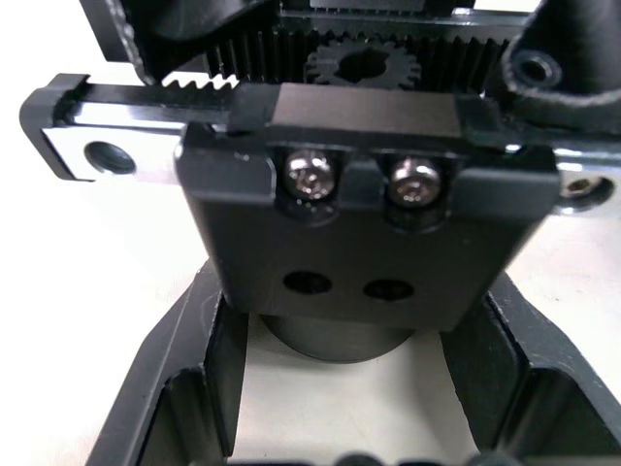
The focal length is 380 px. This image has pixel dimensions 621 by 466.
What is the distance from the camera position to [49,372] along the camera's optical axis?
0.289 feet

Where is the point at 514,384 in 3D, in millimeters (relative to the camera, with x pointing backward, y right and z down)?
(-60, 33, 24)

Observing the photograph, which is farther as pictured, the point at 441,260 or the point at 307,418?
the point at 307,418

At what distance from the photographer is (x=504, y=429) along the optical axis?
64 mm

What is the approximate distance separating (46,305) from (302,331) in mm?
69

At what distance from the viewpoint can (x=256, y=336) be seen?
0.09 m

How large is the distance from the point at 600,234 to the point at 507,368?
7.4 centimetres

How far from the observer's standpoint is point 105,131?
0.05 m

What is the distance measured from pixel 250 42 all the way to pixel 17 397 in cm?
9.1

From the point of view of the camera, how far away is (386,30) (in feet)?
0.20

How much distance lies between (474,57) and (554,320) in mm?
71

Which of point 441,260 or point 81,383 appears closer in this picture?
point 441,260

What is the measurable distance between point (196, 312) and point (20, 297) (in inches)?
2.52

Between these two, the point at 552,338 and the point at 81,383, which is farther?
the point at 81,383

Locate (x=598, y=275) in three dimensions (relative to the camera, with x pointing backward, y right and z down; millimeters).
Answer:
(-102, 78, 12)

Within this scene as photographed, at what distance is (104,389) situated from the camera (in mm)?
86

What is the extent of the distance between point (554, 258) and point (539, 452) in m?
0.06

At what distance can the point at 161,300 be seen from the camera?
0.321 ft

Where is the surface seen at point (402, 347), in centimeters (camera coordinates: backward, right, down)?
(-9.2, 2.3, 2.8)

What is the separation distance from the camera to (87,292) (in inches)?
3.91

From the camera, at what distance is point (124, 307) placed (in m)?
0.10
